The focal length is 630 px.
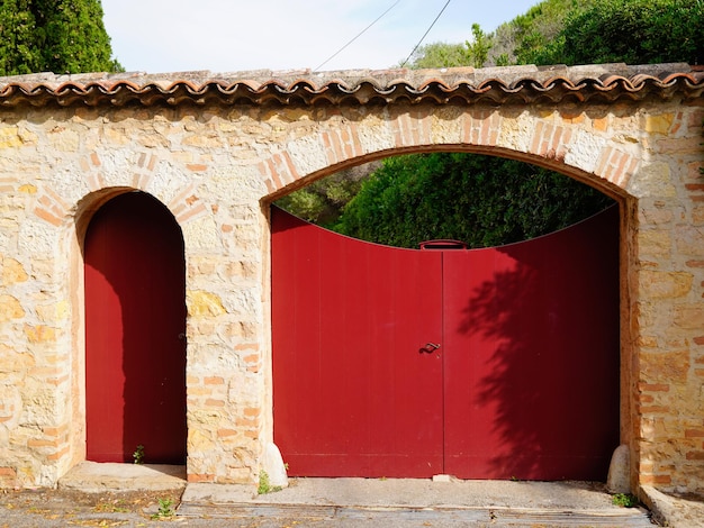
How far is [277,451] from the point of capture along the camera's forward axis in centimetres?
500

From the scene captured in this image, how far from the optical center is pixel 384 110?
4590mm

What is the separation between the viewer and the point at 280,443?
17.0 ft

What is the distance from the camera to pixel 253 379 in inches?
186

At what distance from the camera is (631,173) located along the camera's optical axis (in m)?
4.48

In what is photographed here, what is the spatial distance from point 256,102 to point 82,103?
4.42 ft

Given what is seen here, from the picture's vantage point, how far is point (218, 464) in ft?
15.6

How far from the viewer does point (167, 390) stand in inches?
207

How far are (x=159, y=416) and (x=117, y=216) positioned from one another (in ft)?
5.64

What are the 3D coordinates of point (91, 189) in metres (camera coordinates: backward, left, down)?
(-4.77, 1.98, -0.57)

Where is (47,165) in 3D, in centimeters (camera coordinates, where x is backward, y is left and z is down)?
(-479, 233, -75)

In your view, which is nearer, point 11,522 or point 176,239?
point 11,522

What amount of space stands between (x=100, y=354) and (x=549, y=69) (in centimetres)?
422

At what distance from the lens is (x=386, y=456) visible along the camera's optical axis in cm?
513

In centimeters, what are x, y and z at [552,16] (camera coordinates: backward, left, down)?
(-1516, -486, -601)

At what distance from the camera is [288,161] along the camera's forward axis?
467 cm

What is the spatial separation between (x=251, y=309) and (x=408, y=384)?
4.72 ft

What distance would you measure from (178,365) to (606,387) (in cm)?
350

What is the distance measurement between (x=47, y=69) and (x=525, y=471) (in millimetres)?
7908
